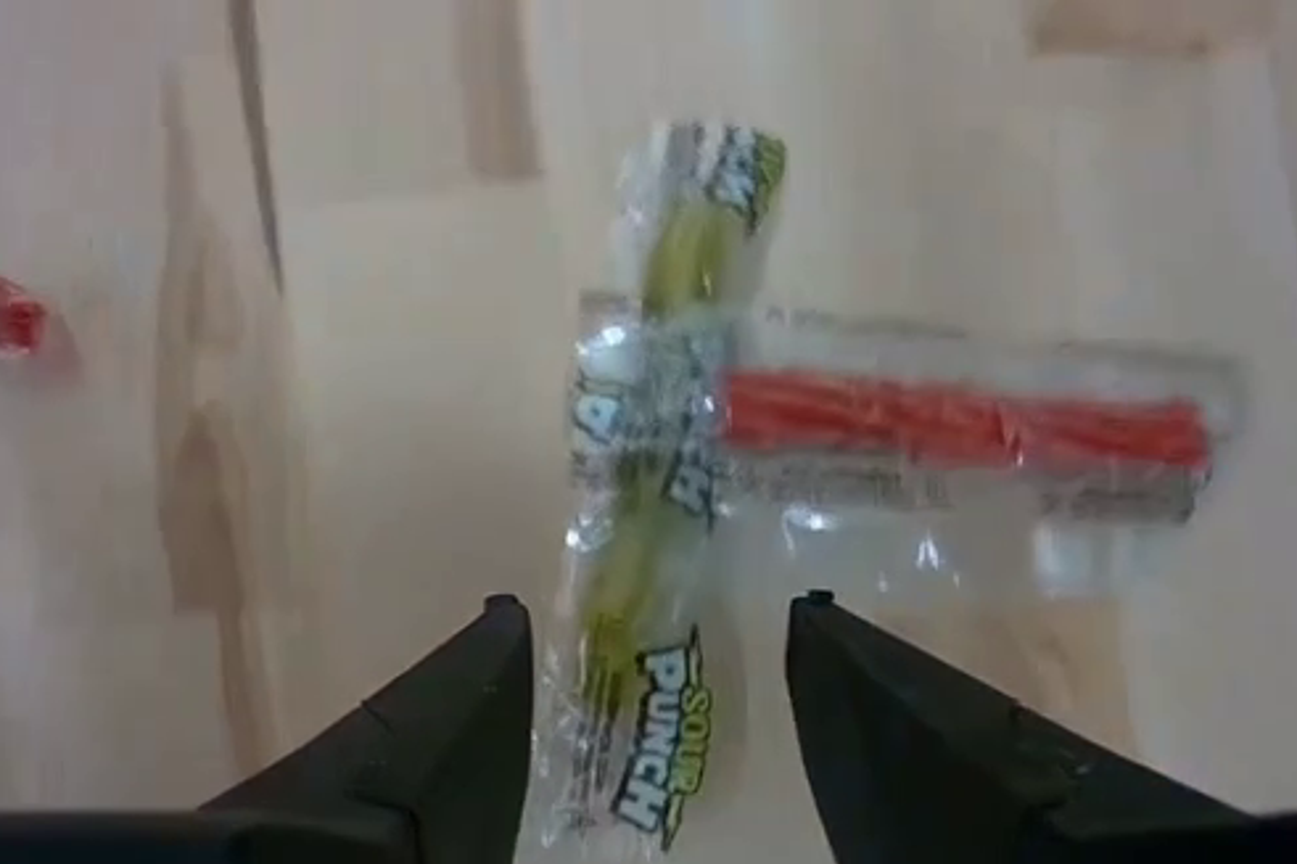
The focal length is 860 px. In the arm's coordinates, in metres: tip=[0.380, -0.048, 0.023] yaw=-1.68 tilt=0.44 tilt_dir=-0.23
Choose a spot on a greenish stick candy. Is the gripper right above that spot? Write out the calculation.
Greenish stick candy: at (653, 503)
Where the gripper would land: (640, 618)
Offset right in the image: about 0.002 m
Offset up in the image: about 0.018 m
Image right, in the arm's axes = (cos(yaw), sin(yaw)) = (cos(-1.68), sin(-1.68)) = (-0.109, -0.994)
Image up, in the arm's axes = (-sin(yaw), cos(yaw)) = (0.994, -0.109)
Move = offset right * image right + offset up * image up = 0.002 * (-0.109, -0.994) + 0.018 * (0.994, -0.109) = (0.018, -0.004) m
Goal = tip + move = (0.380, -0.048) + (0.018, -0.004) = (0.398, -0.052) m
Distance to move = sqrt(0.018^2 + (-0.004)^2) = 0.018 m
Lined up (within 0.02 m)? 0.018 < 0.02, so yes
